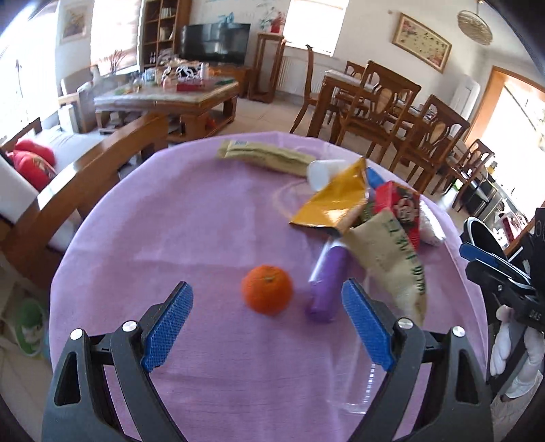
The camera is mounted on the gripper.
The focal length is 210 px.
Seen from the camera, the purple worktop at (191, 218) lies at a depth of twenty centimetres.
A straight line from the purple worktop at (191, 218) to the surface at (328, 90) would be one hundred eighty-four centimetres long.
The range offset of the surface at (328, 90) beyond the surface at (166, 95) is twenty-one centimetres.
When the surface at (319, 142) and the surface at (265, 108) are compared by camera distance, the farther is the surface at (265, 108).
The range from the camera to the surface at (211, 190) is twenty-three centimetres.
